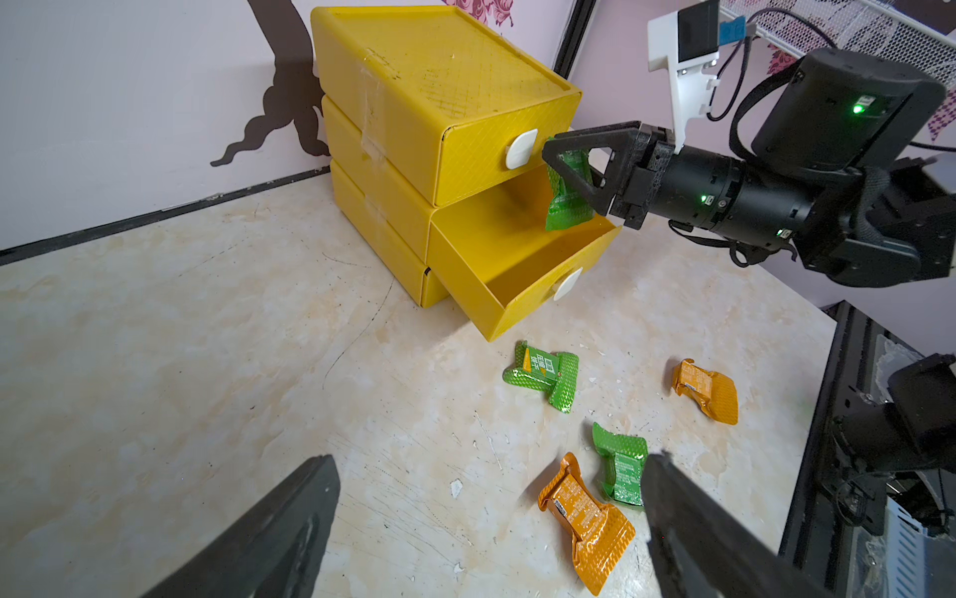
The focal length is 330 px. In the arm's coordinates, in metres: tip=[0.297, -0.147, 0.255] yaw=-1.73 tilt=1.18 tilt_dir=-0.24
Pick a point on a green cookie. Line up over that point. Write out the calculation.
Green cookie: pixel (567, 201)
Spot straight below the gripper: (426, 548)
Gap right in the picture: about 0.095 m
Gap up in the picture: about 0.236 m
Picture right, in the arm's axes = (cos(yaw), sin(yaw)) = (cos(-1.73), sin(-1.73)) = (-0.159, -0.987)
Picture up, in the arm's axes = (-sin(yaw), cos(yaw)) = (0.987, -0.159)
Move = gap right * picture right + gap up * picture up = 0.095 * (-0.159, -0.987) + 0.236 * (0.987, -0.159) = (0.218, -0.131) m
Target = tip + move = (0.297, -0.147) + (0.218, -0.131) = (0.515, -0.278) m
Distance to move = sqrt(0.218^2 + (-0.131)^2) = 0.254 m
Already lined up (within 0.02 m)? 0.254 >= 0.02, so no
